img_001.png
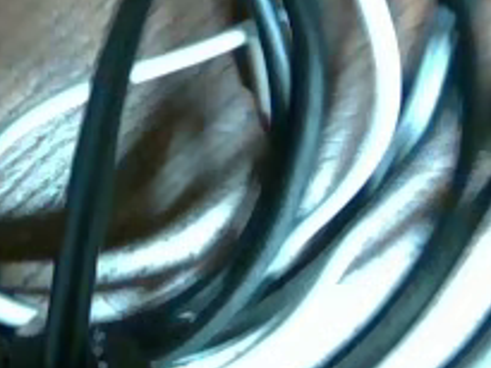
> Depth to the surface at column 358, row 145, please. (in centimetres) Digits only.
16.7
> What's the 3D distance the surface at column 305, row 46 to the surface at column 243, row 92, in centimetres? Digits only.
1.6
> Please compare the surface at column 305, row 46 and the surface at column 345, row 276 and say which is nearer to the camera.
surface at column 305, row 46
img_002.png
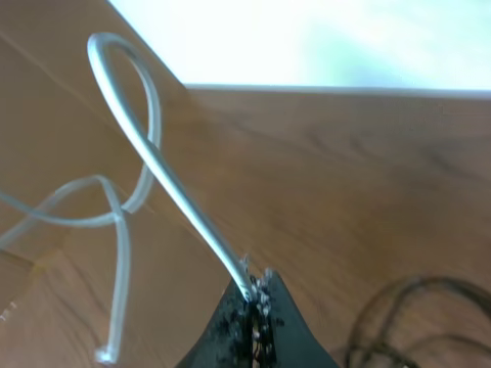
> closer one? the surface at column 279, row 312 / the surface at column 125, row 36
surface at column 279, row 312
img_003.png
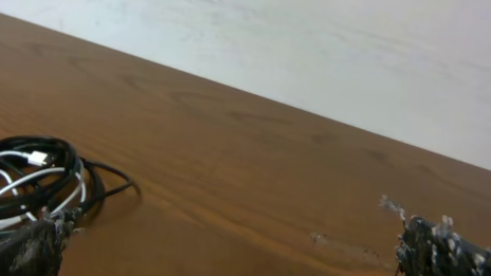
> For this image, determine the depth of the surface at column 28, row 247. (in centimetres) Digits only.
7.6
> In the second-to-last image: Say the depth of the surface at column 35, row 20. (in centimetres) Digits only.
70.4
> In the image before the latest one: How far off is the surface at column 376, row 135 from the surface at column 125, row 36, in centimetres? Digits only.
67.7
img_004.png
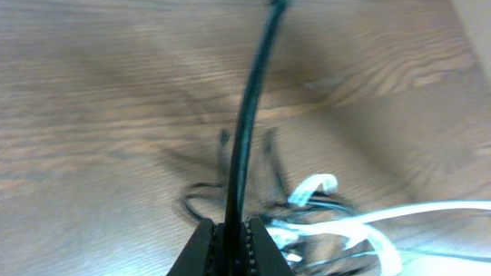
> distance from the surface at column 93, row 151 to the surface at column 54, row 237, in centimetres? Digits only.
9.5
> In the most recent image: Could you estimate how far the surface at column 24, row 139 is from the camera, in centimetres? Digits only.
29.9
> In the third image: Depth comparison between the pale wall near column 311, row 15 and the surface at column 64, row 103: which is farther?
pale wall near column 311, row 15
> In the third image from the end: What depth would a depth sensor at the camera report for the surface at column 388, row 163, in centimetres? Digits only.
45.6
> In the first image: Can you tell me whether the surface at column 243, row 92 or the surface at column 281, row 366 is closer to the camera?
surface at column 243, row 92
